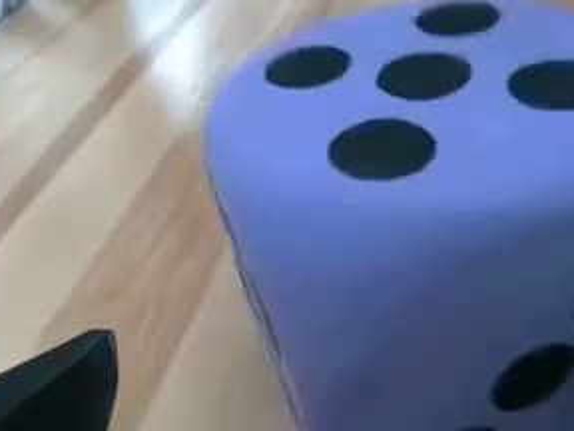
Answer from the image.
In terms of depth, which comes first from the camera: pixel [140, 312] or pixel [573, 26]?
pixel [573, 26]
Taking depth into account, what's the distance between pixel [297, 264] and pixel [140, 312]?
around 4.5 in
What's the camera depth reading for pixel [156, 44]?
around 13.9 in
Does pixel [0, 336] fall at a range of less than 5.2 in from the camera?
no
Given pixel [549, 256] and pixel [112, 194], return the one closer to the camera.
pixel [549, 256]
